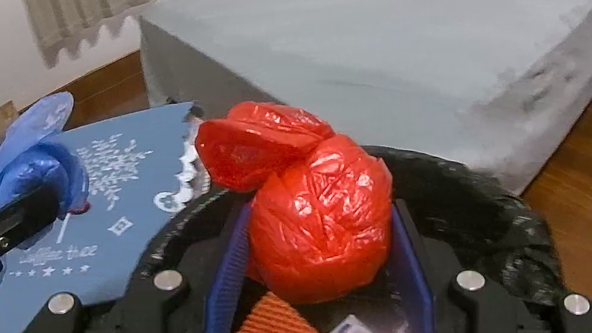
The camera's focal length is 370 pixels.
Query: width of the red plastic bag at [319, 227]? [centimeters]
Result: 4.6 cm
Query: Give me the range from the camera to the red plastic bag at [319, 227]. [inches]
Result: 4.0 in
